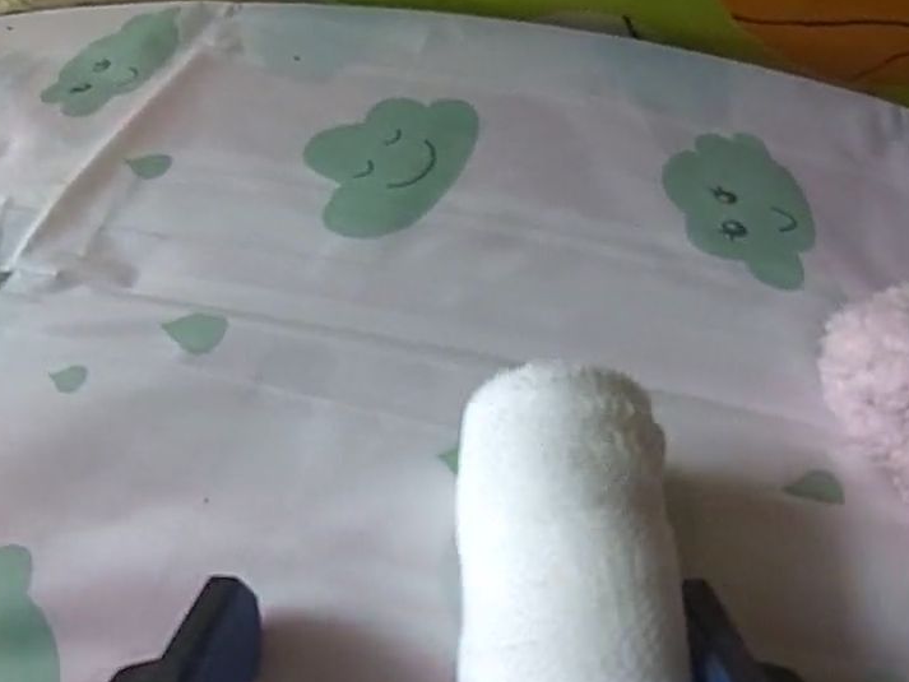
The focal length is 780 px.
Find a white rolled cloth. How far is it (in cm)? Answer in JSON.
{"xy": [567, 649], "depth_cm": 9.7}
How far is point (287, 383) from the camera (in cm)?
15.6
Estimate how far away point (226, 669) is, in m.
0.101
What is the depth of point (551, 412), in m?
0.117
